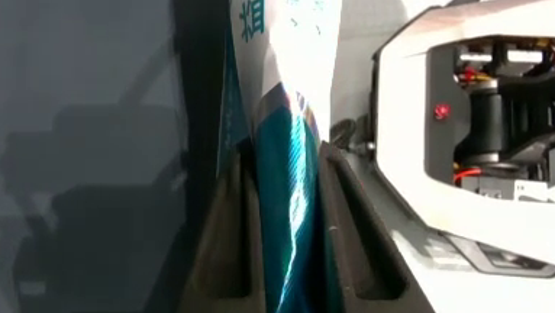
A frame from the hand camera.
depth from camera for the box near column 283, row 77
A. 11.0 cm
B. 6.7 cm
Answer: A
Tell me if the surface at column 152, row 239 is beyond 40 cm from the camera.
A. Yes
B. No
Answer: B
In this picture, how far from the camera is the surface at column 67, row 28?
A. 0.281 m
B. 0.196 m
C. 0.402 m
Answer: B
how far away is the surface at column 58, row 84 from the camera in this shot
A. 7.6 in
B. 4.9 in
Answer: A
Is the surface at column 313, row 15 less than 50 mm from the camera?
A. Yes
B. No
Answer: B
